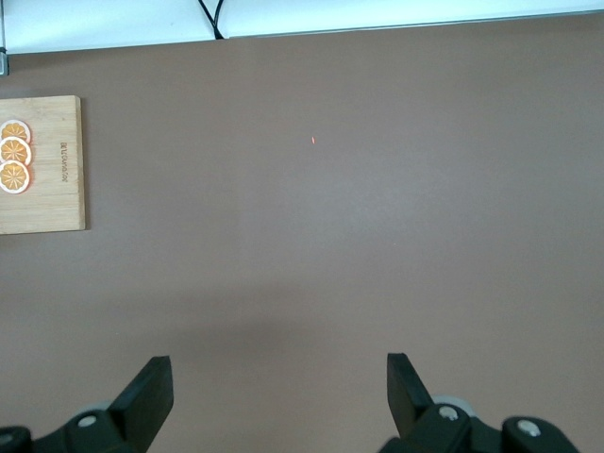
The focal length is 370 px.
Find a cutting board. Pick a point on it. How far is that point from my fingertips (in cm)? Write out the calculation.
Where the fingertips would meet: pixel (280, 360), depth ≈ 16.4 cm
Cutting board: pixel (51, 203), depth ≈ 63.7 cm
Forward = object depth - fingertip depth = 63.7 - 16.4 = 47.3 cm
Right of the fingertips ≈ -43.4 cm
Down from the fingertips ≈ -10.3 cm
Distance = √(forward² + right² + down²) = √(47.3² + (-43.4)² + (-10.3)²) = 65.0 cm
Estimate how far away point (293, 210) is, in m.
0.643
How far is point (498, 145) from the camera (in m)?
0.638
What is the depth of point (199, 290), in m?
0.643
